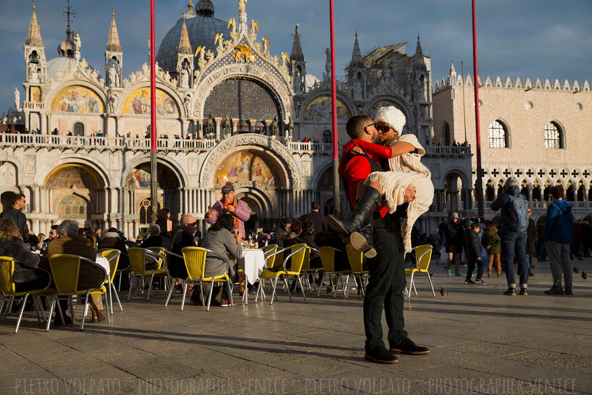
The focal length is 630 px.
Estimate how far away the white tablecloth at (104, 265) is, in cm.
812.5
